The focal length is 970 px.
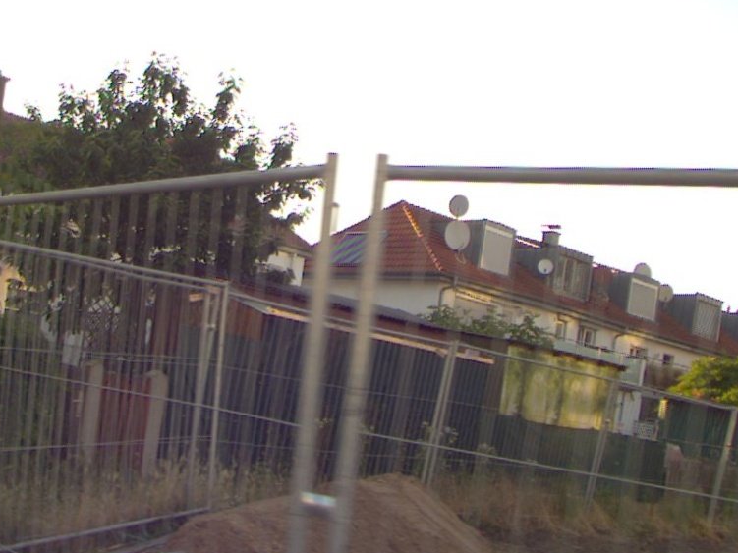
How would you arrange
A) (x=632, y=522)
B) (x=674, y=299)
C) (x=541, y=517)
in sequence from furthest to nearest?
(x=674, y=299) > (x=632, y=522) > (x=541, y=517)

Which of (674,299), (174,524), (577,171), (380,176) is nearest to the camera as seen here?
(577,171)

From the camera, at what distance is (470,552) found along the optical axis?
7.18 m

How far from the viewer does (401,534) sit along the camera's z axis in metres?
6.70

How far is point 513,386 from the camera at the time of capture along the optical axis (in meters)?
14.3

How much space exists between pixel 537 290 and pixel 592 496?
26.4m

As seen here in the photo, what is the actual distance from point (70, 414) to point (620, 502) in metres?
7.56

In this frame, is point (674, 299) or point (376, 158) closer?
point (376, 158)

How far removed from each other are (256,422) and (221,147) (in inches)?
162

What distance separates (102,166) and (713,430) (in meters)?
15.8

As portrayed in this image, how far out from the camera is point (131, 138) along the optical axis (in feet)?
38.5

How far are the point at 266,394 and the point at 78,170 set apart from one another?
3734mm

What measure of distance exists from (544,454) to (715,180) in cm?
1316

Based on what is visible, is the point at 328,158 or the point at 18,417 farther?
the point at 18,417

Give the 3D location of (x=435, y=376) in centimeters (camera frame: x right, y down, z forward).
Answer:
(84, 127, 1277)

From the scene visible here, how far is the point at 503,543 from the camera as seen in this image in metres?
10.6

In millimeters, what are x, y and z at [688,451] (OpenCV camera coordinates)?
(6917, 3760, 22337)

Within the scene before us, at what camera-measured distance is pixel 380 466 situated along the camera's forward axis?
11.6 m

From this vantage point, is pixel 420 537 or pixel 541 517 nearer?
pixel 420 537

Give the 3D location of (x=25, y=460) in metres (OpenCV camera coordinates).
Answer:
(-2.96, 1.52, 7.97)

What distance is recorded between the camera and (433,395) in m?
12.7

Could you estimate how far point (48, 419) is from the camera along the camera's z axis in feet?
27.4

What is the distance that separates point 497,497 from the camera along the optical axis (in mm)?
11526
